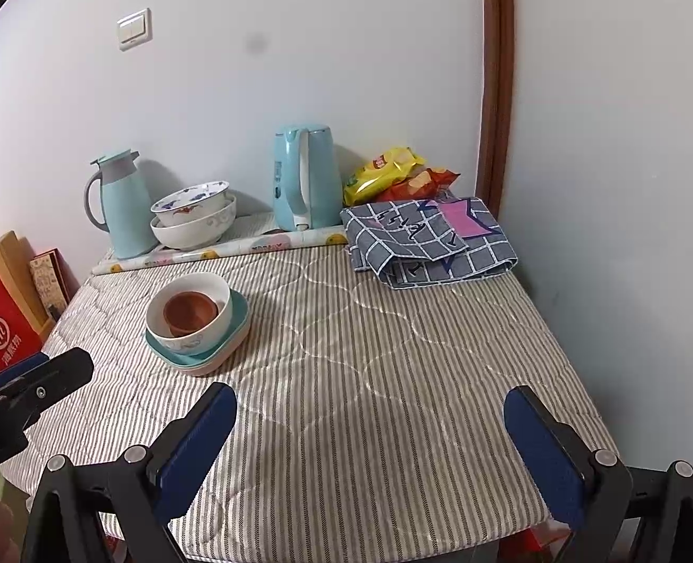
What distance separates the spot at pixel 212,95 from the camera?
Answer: 59.3 cm
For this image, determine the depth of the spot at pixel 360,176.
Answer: 65.9 cm
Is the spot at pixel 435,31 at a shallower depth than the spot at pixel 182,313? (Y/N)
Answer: N
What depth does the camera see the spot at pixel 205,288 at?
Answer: 41.7 cm
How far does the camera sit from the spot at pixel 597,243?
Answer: 40.7 cm
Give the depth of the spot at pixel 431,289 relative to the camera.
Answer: 48.6 cm
